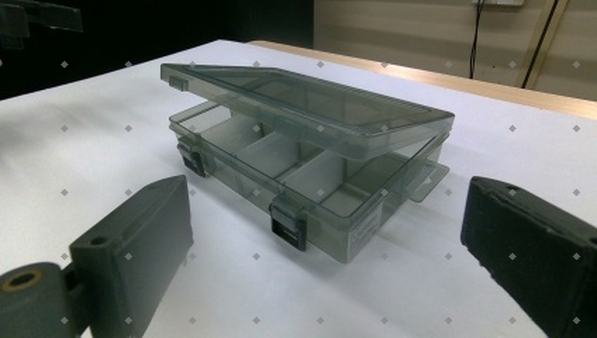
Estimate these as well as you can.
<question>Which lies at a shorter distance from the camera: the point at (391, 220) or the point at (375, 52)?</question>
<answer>point at (391, 220)</answer>
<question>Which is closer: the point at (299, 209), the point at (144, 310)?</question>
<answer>point at (144, 310)</answer>
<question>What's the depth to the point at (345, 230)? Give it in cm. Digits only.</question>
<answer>16.2</answer>
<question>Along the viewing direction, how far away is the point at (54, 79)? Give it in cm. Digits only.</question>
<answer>70.9</answer>
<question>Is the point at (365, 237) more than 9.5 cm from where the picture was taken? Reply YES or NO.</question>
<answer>YES</answer>
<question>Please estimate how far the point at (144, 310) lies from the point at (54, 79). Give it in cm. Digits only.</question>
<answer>86.9</answer>
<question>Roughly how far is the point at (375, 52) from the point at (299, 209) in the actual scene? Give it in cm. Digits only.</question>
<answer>157.6</answer>
